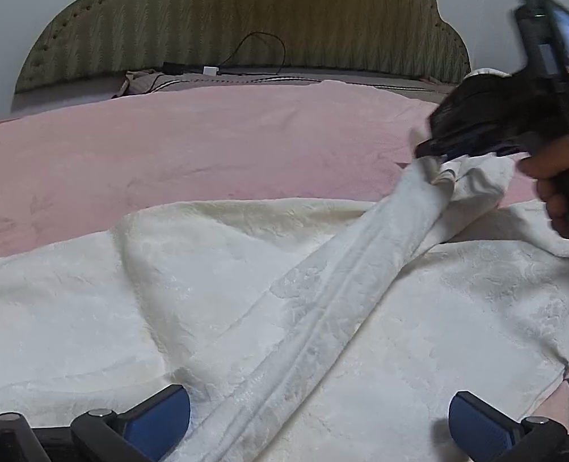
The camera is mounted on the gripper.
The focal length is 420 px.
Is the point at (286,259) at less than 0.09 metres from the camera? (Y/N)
N
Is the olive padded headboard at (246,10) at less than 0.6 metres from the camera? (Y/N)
N
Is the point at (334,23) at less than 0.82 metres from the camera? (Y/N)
N
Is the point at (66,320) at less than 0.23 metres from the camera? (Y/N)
Y
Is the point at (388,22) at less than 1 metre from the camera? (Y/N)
N
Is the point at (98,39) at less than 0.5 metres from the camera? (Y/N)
N
